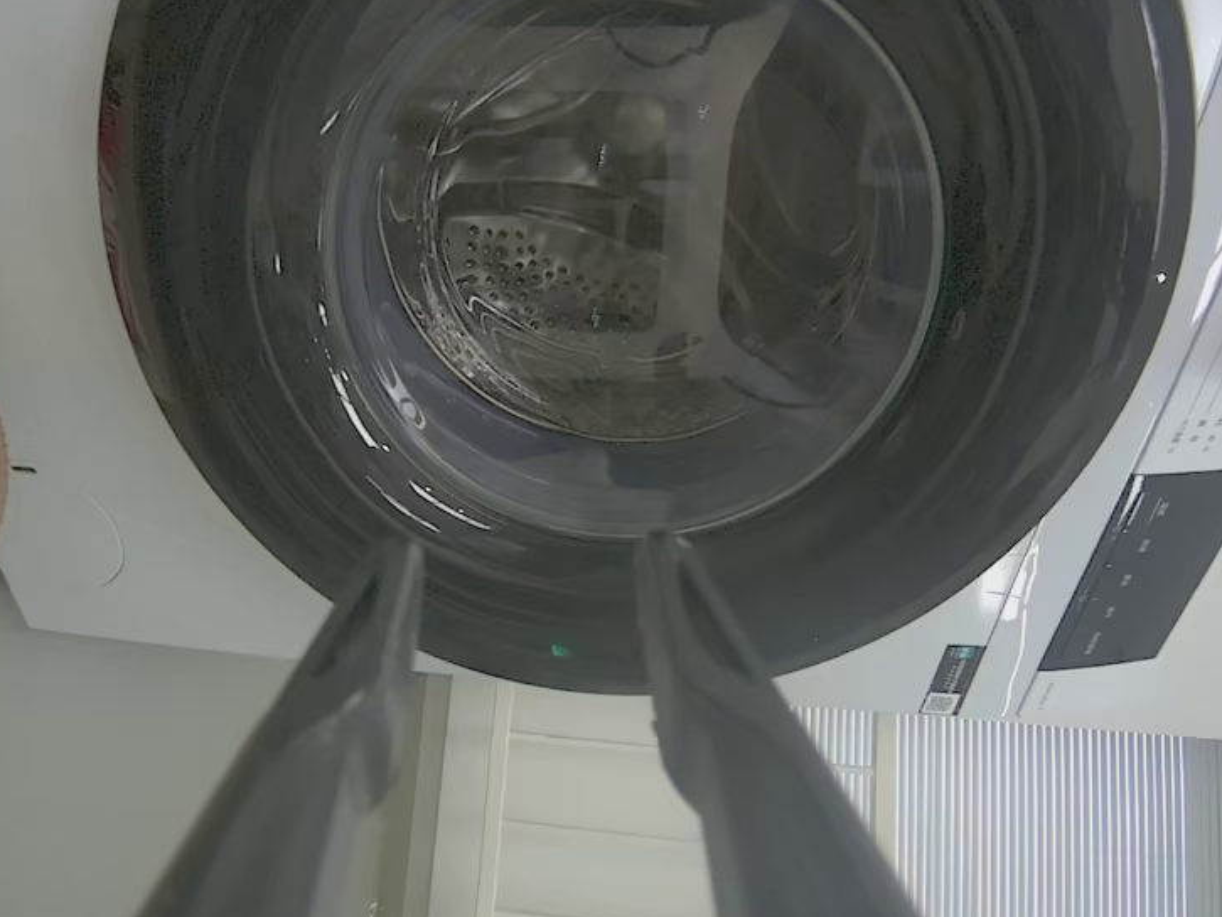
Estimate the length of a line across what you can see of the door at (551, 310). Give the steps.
Actual size: about 48.8 cm
Edge pixels: (123, 310), (1160, 310)
Size in the image = 1160 - 123 = 1037 px
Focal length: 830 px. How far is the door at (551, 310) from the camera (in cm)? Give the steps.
Depth = focal length * actual size / size in the image = 830 * 48.8 / 1037 = 39.1 cm
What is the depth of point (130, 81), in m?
0.363
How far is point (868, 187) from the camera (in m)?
0.400
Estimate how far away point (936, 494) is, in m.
0.428
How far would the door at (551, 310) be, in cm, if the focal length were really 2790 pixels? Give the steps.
Depth = focal length * actual size / size in the image = 2790 * 48.8 / 1037 = 131.3 cm
